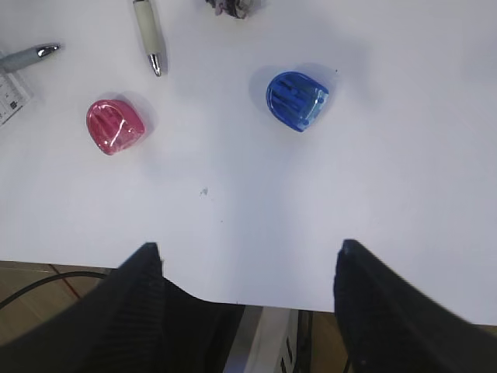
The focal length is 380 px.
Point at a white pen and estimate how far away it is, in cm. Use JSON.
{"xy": [145, 30], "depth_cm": 28.3}
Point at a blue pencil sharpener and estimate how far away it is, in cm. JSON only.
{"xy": [296, 97], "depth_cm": 26.7}
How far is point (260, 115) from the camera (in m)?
0.290
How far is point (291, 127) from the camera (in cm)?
27.1
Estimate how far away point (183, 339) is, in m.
0.668
